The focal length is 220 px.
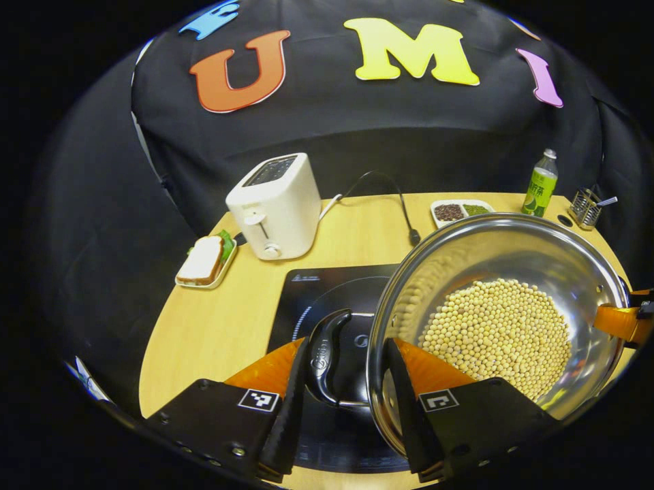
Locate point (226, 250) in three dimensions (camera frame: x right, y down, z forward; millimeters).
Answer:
(-228, 12, 457)

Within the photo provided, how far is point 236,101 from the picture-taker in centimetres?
43.1

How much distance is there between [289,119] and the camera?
47.2 centimetres

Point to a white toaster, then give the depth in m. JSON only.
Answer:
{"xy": [274, 205], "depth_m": 0.332}

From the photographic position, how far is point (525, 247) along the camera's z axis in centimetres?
15.6

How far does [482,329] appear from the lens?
0.505 ft

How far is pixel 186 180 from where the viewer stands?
0.607 m

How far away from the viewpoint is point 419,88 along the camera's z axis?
0.375 metres

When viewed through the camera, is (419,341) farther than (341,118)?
No

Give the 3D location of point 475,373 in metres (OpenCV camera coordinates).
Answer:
(0.126, 0.132, 0.126)

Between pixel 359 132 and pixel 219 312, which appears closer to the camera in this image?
pixel 219 312

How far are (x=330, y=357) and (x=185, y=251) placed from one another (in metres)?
0.825

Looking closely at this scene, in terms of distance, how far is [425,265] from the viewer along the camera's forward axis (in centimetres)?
16.0

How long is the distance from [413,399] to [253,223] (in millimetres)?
333

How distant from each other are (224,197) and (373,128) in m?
0.511

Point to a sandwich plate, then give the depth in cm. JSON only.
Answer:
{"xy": [202, 263], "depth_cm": 41.4}

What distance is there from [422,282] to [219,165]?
65.2 cm

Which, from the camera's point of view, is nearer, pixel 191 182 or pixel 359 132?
pixel 359 132

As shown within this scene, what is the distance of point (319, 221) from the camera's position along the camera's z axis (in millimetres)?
513

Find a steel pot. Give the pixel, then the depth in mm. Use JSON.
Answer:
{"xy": [499, 246], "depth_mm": 168}

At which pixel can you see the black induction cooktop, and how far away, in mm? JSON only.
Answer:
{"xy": [320, 292], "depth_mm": 294}
